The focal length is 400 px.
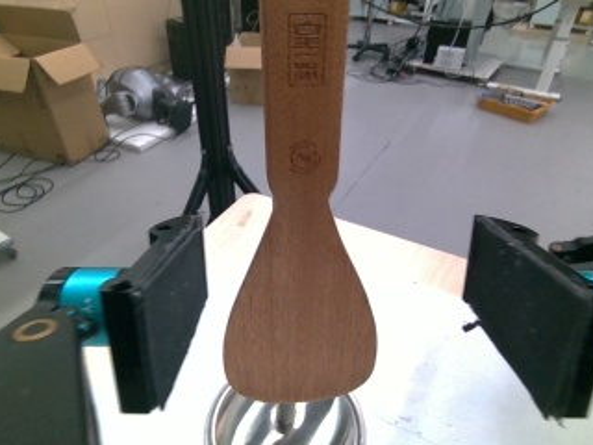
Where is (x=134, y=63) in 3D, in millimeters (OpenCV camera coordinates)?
(-1159, -1133, 2860)

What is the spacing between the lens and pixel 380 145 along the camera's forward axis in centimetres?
228.2

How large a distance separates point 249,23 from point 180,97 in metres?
1.338

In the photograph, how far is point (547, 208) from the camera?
1795mm

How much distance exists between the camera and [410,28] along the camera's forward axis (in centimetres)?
437.2

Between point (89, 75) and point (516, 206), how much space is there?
2.129 metres

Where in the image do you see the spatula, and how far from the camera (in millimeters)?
[301,279], 170 millimeters

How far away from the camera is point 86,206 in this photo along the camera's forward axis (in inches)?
68.40

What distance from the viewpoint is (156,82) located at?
2.323m

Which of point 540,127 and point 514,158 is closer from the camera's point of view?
point 514,158

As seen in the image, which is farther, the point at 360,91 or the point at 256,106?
the point at 360,91

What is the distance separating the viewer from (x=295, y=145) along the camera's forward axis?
0.434 feet

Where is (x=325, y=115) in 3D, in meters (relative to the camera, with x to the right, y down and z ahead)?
(0.009, -0.033, 0.126)

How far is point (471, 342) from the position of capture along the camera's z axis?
46.1 centimetres

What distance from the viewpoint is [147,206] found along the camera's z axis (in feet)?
5.722

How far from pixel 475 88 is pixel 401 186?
169.8 centimetres

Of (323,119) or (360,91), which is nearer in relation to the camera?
(323,119)

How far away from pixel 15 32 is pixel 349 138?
1.815m
